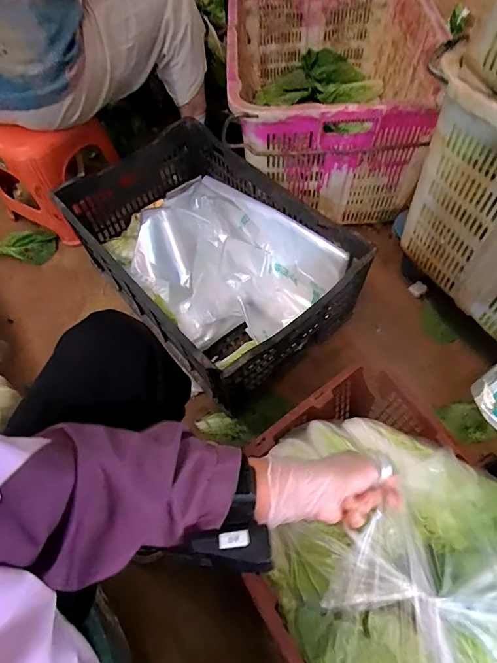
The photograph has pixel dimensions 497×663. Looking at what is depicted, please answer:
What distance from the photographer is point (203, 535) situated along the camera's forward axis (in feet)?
1.117

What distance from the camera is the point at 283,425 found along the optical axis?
58.2cm

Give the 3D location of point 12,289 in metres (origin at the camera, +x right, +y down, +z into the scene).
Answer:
(-0.616, -0.110, 1.009)

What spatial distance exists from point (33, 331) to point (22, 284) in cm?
14.9

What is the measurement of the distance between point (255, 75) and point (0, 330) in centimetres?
115.3

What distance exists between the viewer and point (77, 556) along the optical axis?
1.005ft

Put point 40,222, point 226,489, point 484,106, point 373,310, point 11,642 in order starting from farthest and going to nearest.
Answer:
point 40,222, point 373,310, point 484,106, point 226,489, point 11,642

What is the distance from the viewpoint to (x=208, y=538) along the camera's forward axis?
0.337 meters

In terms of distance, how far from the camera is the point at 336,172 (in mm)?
893

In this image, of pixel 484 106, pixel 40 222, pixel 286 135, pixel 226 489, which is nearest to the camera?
pixel 226 489

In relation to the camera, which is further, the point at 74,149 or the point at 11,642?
the point at 74,149

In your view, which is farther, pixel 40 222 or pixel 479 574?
pixel 40 222

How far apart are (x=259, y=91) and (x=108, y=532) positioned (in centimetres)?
143.1

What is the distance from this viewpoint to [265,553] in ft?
1.087

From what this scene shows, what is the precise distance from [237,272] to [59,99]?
541 millimetres

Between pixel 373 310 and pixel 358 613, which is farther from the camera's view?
pixel 373 310

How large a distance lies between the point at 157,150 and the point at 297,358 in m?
0.638

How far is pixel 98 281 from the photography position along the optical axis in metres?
0.972

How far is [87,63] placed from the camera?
0.818m

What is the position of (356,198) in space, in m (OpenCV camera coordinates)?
(0.272, -0.336, 0.978)

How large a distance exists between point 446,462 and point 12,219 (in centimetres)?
120.2

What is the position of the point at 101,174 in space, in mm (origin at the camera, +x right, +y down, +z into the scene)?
(-354, -376, 929)

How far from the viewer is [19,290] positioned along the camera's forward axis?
3.289 feet
